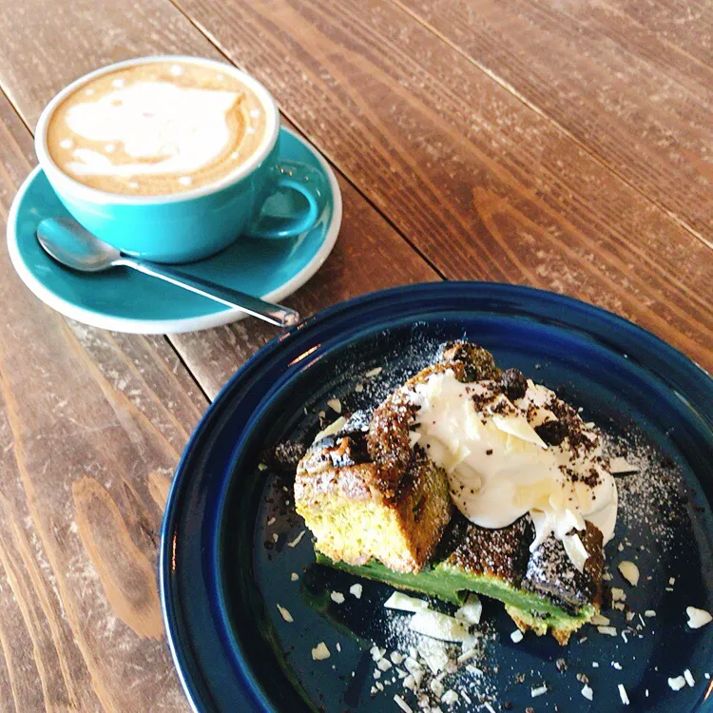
* **camera-nearest of the dessert on plate near (466, 493) and the coffee drink near (157, 128):** dessert on plate
* **the surface at (375, 500) depth (from camera) (cm):** 39.8
* **the teal saucer near (159, 297) distance to camera (cm):** 48.9
* **front-most of the teal coffee cup near (189, 207), the surface at (610, 180):** teal coffee cup near (189, 207)
* **line length the teal saucer near (159, 297) to the dessert on plate near (466, 493) (cm):** 16.5
* **range to the surface at (105, 472) (cm):** 45.5
* **viewer distance to the surface at (631, 587) (cm):** 41.3
